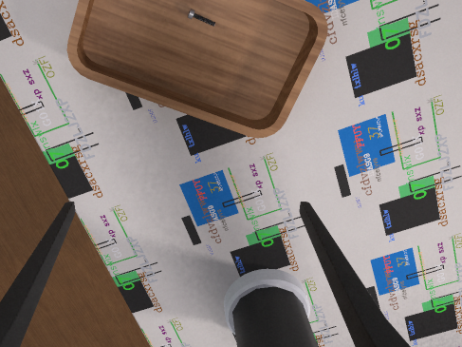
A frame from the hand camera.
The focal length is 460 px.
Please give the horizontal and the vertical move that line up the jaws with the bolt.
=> 1.1 centimetres right / 4.2 centimetres up
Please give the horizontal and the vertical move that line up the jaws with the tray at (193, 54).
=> 0.5 centimetres right / 1.2 centimetres up
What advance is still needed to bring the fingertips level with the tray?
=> approximately 23.5 centimetres
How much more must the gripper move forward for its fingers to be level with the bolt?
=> approximately 22.9 centimetres
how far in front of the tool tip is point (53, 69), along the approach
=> approximately 23.6 centimetres
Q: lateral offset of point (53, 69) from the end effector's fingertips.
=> 11.4 centimetres left
